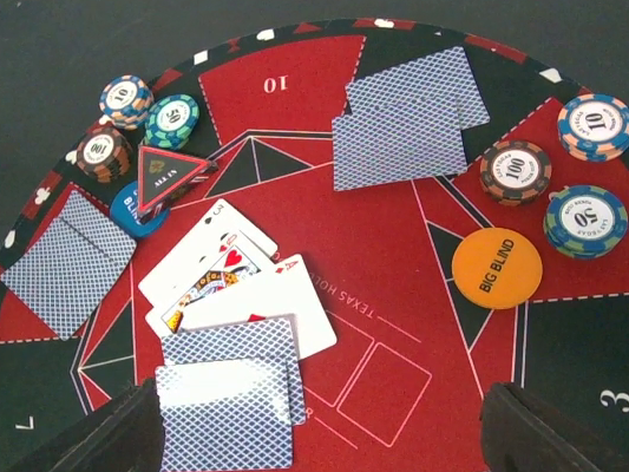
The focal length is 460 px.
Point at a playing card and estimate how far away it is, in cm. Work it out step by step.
Position in the image: (224, 408)
Opposite edges: (221, 361), (227, 470)
Size in pixels = sqrt((227 - 221)^2 + (470 - 361)^2) = 109 px
True size: about 6.1 cm
Depth = focal length * true size / size in pixels = 460 * 6.1 / 109 = 25.7 cm
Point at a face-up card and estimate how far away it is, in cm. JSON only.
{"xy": [222, 220], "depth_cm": 32.1}
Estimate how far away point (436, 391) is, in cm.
25.1
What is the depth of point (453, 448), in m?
0.239
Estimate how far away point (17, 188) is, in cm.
38.7
